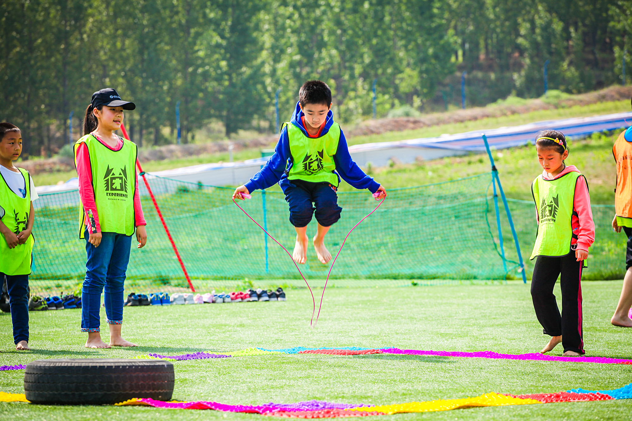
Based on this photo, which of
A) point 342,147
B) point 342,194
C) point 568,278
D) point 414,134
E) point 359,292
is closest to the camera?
point 568,278

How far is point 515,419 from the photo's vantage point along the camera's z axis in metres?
5.21

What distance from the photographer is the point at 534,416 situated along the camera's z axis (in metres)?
5.30

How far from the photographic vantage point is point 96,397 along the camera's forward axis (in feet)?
19.3

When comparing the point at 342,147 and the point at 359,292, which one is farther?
the point at 359,292

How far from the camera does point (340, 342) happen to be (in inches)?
387

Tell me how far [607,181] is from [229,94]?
43.7 m

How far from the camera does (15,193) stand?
9812 millimetres

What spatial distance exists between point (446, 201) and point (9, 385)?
88.1 ft

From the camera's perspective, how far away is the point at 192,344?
9.77 metres

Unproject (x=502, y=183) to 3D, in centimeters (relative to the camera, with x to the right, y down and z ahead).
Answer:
(623, -90, 3947)

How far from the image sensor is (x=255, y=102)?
77937mm

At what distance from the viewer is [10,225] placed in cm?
966

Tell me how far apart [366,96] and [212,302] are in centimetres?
6265

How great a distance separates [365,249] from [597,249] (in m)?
5.63

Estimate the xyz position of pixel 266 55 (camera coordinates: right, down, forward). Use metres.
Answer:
(-3.34, -10.51, 79.81)

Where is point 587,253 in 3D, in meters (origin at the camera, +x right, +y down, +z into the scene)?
(1.93, 0.31, 8.38)

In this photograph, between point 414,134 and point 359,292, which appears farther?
point 414,134

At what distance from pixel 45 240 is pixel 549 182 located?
673 inches

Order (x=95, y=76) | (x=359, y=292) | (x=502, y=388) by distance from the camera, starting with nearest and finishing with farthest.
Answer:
(x=502, y=388) < (x=359, y=292) < (x=95, y=76)

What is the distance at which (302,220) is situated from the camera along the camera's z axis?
399 inches

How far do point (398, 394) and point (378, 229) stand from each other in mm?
24193
